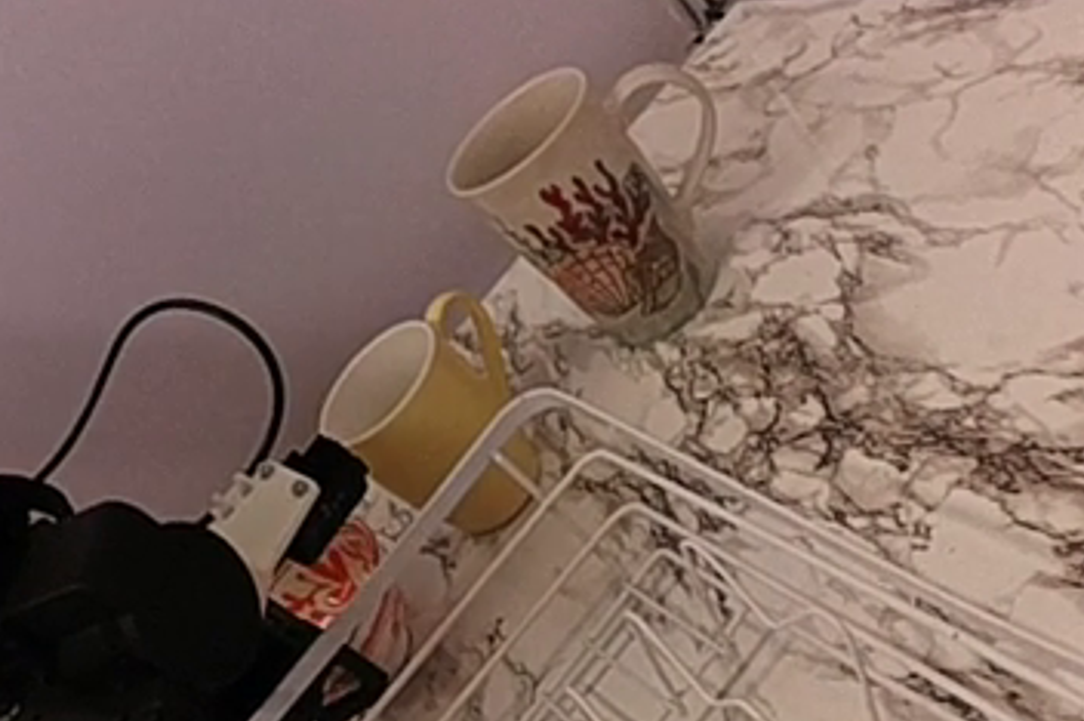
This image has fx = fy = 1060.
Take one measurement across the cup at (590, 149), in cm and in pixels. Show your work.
True size ≈ 14.3 cm
Opposite edges: (522, 87), (713, 262)
Apparent size = √((713 - 522)² + (262 - 87)²) = 259 px
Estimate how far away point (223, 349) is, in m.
0.762
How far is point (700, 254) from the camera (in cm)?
57.2
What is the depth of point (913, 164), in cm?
51.8
